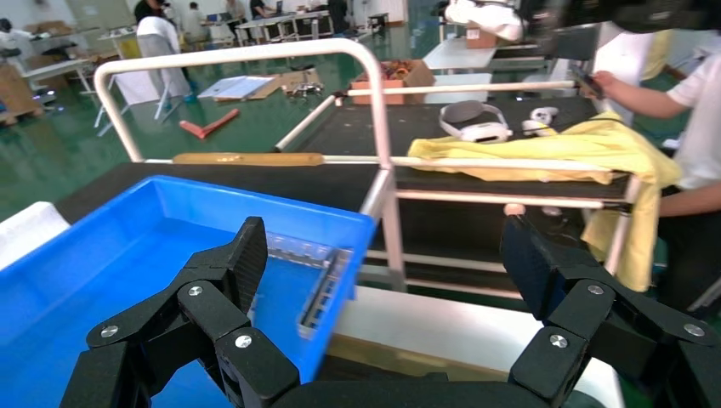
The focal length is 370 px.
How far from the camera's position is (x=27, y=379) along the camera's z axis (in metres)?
0.364

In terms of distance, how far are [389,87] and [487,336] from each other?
1326 mm

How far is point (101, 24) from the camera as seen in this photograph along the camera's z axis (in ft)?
18.767

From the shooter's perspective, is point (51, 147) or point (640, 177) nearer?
point (640, 177)

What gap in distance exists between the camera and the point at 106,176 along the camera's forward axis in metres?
0.796

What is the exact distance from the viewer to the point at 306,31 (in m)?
6.666

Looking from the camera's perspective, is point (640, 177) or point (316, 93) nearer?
point (640, 177)

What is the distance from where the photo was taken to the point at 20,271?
1.309 feet

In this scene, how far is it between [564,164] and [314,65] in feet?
17.499

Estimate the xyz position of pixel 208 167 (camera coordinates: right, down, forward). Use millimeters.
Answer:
(-335, -91, 810)

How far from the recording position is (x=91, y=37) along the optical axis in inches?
218.94

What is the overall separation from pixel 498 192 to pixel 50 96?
630.9 cm

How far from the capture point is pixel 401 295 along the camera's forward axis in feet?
2.469

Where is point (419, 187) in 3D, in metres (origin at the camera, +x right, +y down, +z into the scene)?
(0.174, -0.063, 1.106)

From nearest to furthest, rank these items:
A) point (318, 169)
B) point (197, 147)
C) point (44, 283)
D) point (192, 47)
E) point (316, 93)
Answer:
point (44, 283) < point (318, 169) < point (197, 147) < point (316, 93) < point (192, 47)

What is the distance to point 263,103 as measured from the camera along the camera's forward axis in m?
4.692

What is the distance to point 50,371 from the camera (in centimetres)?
37.0

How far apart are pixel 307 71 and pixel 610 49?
4347 mm

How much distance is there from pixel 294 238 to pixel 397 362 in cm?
26.2

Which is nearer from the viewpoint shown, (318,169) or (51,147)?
(318,169)

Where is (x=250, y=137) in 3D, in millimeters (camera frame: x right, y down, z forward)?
(-1155, -743, 3848)

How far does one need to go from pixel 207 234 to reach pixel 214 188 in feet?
0.229

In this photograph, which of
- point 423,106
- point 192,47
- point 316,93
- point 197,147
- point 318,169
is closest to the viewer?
point 318,169
